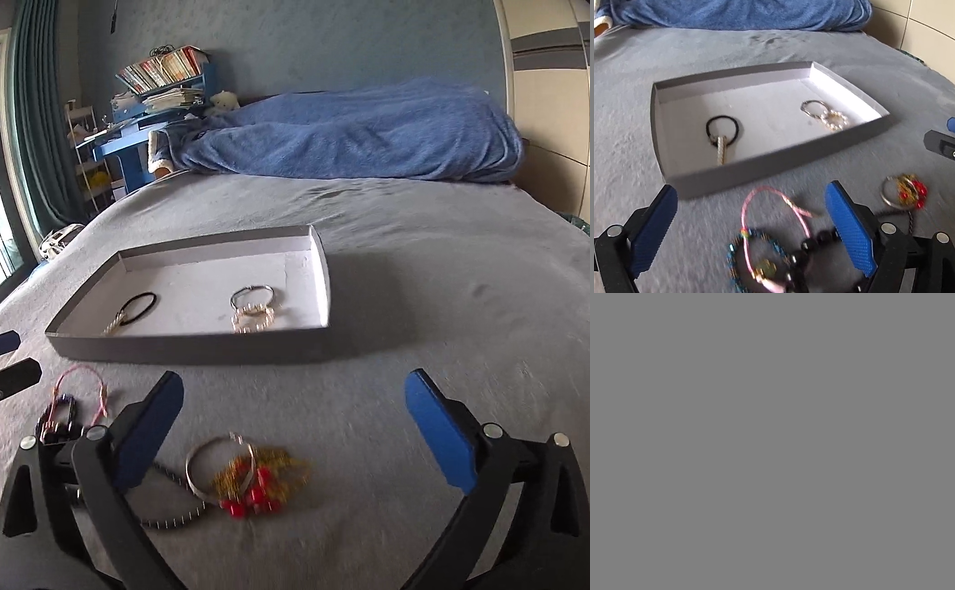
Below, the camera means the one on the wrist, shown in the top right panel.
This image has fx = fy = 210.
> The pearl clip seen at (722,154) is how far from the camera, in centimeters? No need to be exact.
22cm or so.
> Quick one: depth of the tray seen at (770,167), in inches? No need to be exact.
About 8in from the camera.
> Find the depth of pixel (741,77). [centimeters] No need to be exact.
It's about 33cm away.
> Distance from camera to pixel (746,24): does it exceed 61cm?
yes
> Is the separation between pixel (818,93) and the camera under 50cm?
yes
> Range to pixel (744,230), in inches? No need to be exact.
Maybe 6in.
